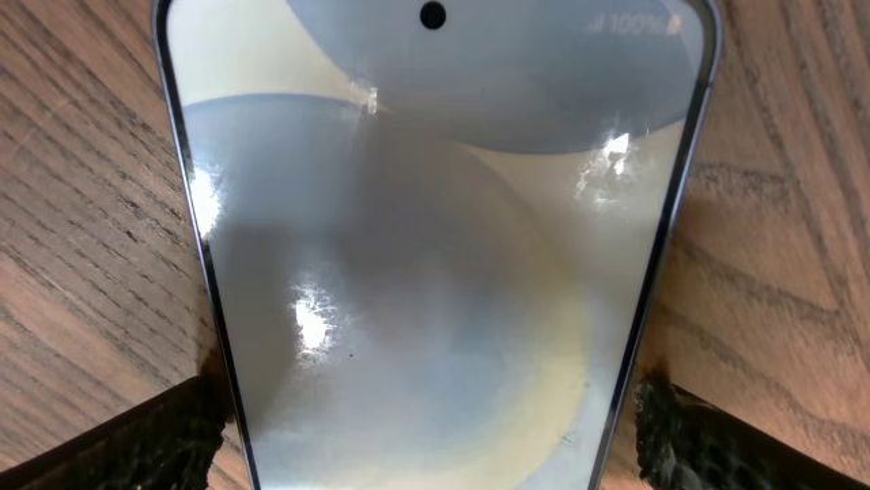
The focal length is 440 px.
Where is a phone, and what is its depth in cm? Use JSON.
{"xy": [437, 147], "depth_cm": 6.5}
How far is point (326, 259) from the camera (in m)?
0.073
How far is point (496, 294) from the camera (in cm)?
7.5
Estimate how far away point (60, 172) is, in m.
0.076
